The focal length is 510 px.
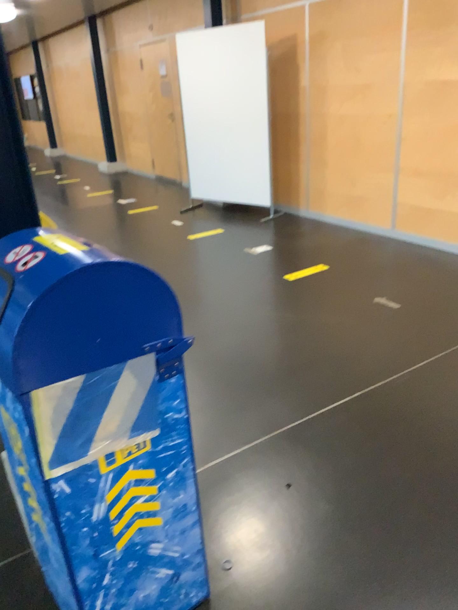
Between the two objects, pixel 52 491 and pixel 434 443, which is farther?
pixel 434 443

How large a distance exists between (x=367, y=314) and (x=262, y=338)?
0.73 meters

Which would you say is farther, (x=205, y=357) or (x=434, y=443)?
(x=205, y=357)

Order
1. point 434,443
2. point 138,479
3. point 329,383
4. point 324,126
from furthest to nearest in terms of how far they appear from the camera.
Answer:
point 324,126 > point 329,383 > point 434,443 > point 138,479

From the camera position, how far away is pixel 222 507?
1.83 meters

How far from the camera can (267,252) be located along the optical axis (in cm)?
437

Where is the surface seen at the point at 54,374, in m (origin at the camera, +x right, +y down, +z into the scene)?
(-0.34, 0.15, 1.00)

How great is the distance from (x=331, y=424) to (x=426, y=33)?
326 centimetres

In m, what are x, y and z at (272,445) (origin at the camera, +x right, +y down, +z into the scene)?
(0.18, 0.62, 2.14)

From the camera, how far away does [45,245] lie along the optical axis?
1052 mm

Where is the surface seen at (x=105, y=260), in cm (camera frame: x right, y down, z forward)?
(-26, -8, 106)

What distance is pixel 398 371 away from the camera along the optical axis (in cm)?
258

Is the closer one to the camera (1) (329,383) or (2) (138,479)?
(2) (138,479)

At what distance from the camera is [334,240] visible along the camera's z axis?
4504 mm

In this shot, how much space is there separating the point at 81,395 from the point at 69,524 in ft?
1.11

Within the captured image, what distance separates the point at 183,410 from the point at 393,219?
153 inches

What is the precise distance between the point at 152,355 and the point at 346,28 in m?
4.40

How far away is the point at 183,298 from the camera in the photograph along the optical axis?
3.70 metres

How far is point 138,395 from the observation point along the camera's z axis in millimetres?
1137

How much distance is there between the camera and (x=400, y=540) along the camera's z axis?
1.66 m

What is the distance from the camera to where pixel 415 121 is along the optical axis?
13.7ft

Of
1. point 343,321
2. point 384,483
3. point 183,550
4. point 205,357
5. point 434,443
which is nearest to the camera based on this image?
point 183,550

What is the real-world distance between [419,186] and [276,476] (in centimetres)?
319
